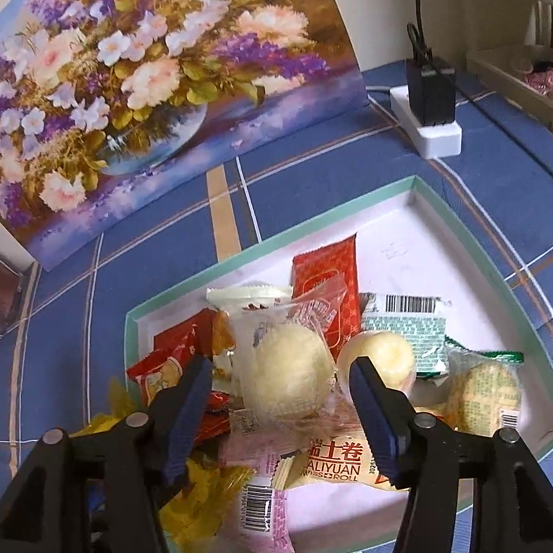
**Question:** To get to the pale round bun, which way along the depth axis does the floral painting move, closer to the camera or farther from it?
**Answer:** closer

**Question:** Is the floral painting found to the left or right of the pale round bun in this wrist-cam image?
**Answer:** left

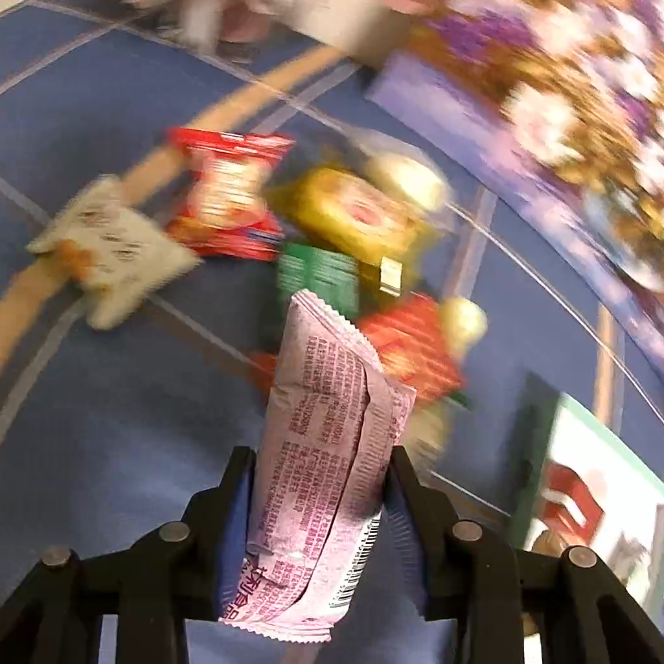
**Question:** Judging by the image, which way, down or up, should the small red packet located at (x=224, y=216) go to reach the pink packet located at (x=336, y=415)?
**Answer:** down

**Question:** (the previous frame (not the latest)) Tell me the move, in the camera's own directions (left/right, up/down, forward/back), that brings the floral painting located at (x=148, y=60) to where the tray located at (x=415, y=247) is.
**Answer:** right: 10.3 inches; down: 8.9 inches; back: 1.2 inches

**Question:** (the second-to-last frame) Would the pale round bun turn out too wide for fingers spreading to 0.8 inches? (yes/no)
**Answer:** yes

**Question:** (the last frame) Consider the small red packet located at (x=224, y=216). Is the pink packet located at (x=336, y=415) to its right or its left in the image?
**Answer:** right

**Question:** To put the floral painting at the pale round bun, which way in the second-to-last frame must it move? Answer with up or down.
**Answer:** down

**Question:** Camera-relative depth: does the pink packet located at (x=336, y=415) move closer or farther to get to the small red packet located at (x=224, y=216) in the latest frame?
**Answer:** farther

